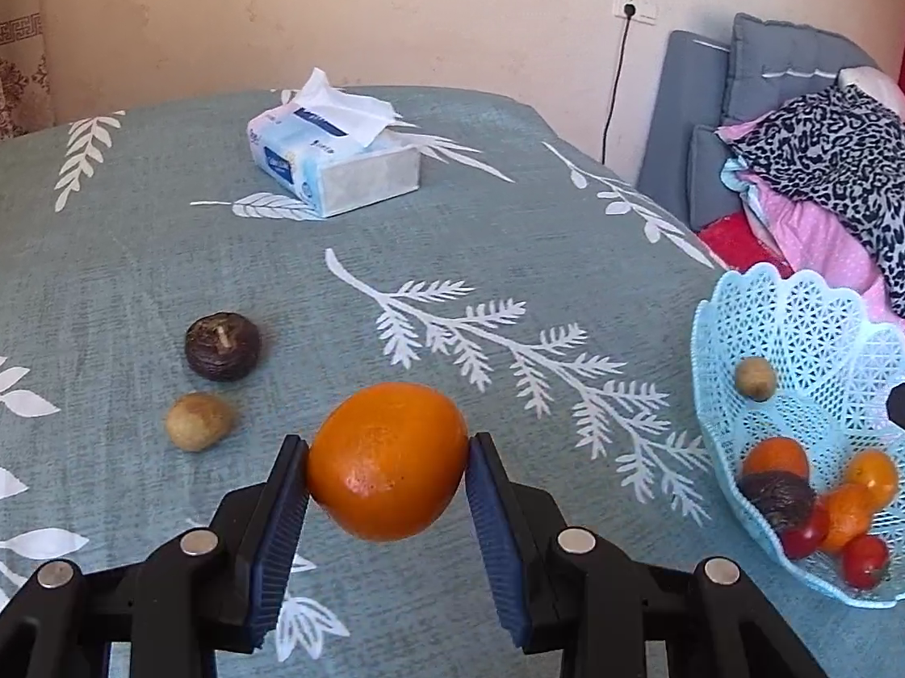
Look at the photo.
### If a ripple spread out evenly in all directions from the camera, which object would it pass second, the orange at (390, 452) or the dark round fruit at (224, 343)? Answer in JSON.
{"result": "the dark round fruit"}

### If both were identical tools, which would look smaller to this wrist camera, the small tan fruit at (197, 420) or the orange at (390, 452)? Answer in JSON.
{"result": "the small tan fruit"}

### With image rows numbered from the top starting at zero, is the row number of the orange at (390, 452) larger than that of the dark round fruit at (224, 343)? Answer in JSON.
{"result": "yes"}

### Which of the orange at (390, 452) or the dark round fruit at (224, 343) leaves more empty space between itself and the bottom of the image? Answer in JSON.
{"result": "the dark round fruit"}

### If I drag the orange at (390, 452) straight away from the small tan fruit at (197, 420), which way does it move in the image, right or left? Answer in JSON.
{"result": "right"}

### Would the gripper need to open wider for the tissue box at (336, 175) than for the orange at (390, 452)? Answer in JSON.
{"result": "yes"}

